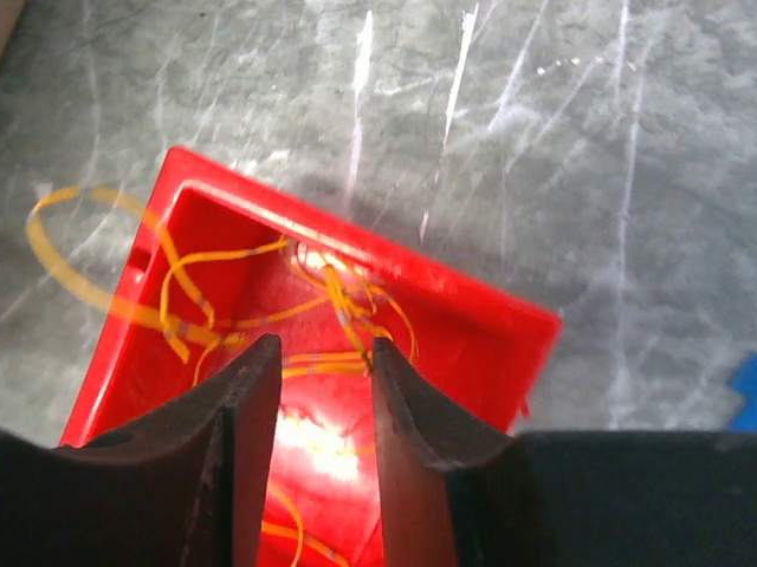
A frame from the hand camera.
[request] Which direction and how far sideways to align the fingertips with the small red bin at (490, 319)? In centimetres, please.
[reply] 4.4 centimetres to the right.
